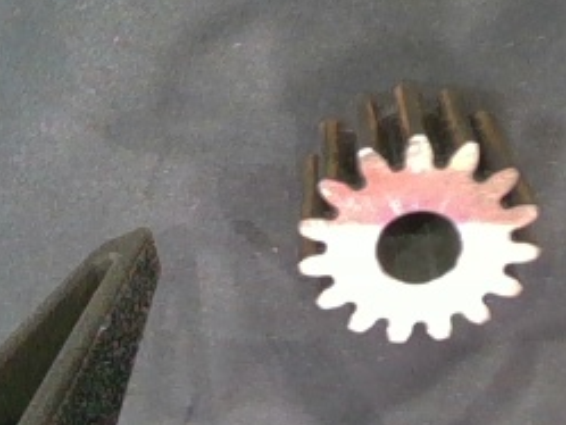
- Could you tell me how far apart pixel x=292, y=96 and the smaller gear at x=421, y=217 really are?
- Around 3.2 centimetres, point to point.
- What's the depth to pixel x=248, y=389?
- It's 17.5 centimetres away.
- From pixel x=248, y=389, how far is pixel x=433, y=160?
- About 8.1 centimetres apart.
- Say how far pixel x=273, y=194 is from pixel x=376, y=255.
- I'd say 3.0 centimetres.
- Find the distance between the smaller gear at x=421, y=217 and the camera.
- The depth is 12.9 centimetres.
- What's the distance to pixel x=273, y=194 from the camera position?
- I'd say 14.8 centimetres.
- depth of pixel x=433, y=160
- 12.0 centimetres, roughly.
